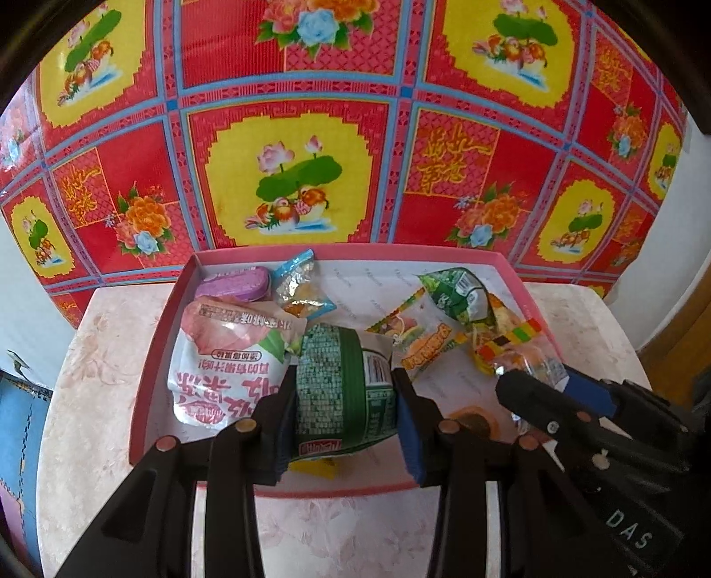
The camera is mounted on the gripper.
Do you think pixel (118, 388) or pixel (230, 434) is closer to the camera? pixel (230, 434)
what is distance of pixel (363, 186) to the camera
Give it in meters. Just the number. 0.178
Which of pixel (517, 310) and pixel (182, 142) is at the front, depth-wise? pixel (182, 142)
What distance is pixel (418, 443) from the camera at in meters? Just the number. 0.071
